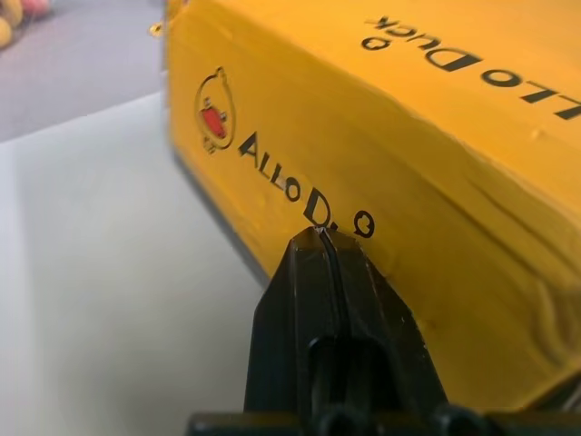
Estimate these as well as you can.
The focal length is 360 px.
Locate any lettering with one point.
[300, 191]
